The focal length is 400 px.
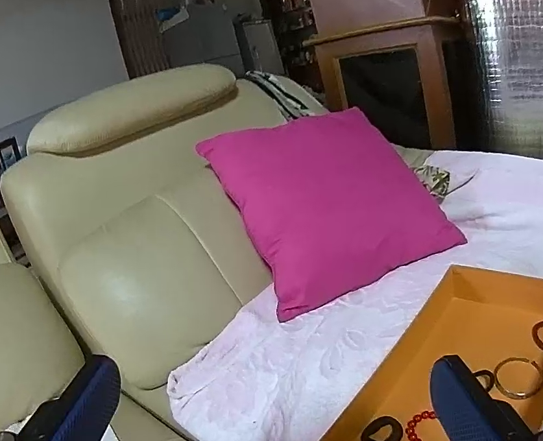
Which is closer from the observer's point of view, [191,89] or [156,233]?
[156,233]

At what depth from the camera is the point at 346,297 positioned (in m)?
0.647

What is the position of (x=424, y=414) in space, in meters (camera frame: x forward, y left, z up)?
(0.384, -0.172, -0.215)

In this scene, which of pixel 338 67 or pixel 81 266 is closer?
pixel 81 266

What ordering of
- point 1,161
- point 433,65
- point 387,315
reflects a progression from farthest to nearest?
point 1,161 → point 433,65 → point 387,315

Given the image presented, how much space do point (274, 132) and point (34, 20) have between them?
411.1cm

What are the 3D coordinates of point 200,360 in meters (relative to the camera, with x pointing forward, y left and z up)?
(0.601, 0.113, -0.223)

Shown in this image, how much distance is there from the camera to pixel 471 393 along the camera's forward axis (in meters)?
0.085

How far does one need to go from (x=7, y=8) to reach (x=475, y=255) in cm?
457.6

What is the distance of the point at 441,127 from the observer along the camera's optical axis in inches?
42.26

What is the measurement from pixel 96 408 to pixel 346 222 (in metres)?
0.592

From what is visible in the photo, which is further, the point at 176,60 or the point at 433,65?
the point at 176,60

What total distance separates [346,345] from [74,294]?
457mm

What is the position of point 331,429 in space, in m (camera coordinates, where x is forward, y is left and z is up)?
(0.362, -0.061, -0.212)

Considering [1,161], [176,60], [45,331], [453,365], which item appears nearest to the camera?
[453,365]

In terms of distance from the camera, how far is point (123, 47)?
13.504 ft

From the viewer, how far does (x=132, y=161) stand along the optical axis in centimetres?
77.0

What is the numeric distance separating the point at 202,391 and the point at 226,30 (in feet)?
15.264

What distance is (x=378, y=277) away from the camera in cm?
66.4

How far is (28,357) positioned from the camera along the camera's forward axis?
1.906 ft

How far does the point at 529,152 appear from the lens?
1.088 m

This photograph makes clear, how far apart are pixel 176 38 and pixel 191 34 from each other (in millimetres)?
270

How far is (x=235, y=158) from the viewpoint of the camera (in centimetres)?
72.0
